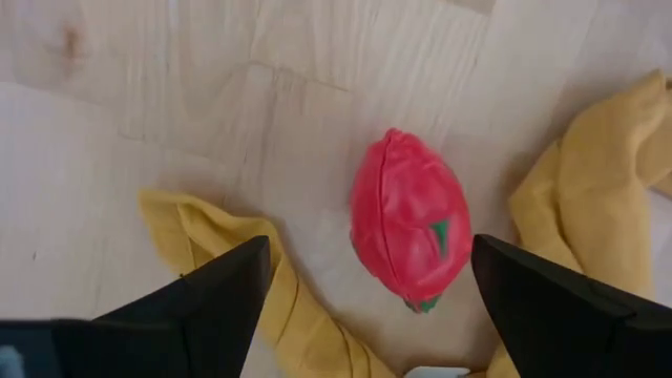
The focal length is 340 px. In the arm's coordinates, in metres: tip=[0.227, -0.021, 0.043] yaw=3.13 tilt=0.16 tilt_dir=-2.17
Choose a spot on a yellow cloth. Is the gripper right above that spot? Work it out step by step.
Yellow cloth: pixel (194, 230)
Spot straight below the gripper: (360, 228)
Error right in the picture ≈ -0.069 m
Error up in the picture ≈ -0.008 m
Picture right, in the arm's axes = (cos(yaw), sin(yaw)) = (cos(3.13), sin(3.13)) = (-1.000, 0.012)
Picture up, in the arm's axes = (-sin(yaw), cos(yaw)) = (-0.012, -1.000)
Move = error right × picture right + error up × picture up = -0.069 × (-1.000, 0.012) + (-0.008) × (-0.012, -1.000) = (0.069, 0.007) m
Target = tip + move = (0.227, -0.021) + (0.069, 0.007) = (0.296, -0.014) m
Distance to move = √(0.069² + 0.007²) = 0.069 m
Lined up (within 0.02 m)? 0.069 ≥ 0.02, so no
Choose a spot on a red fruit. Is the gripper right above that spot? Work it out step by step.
Red fruit: pixel (412, 230)
Spot straight below the gripper: (360, 228)
Error right in the picture ≈ 0.017 m
Error up in the picture ≈ 0.002 m
Picture right, in the arm's axes = (cos(yaw), sin(yaw)) = (cos(3.13), sin(3.13)) = (-1.000, 0.012)
Picture up, in the arm's axes = (-sin(yaw), cos(yaw)) = (-0.012, -1.000)
Move = error right × picture right + error up × picture up = 0.017 × (-1.000, 0.012) + 0.002 × (-0.012, -1.000) = (-0.017, -0.002) m
Target = tip + move = (0.227, -0.021) + (-0.017, -0.002) = (0.210, -0.023) m
Distance to move = √((-0.017)² + (-0.002)²) = 0.017 m
Lined up (within 0.02 m)? 0.017 < 0.02, so yes
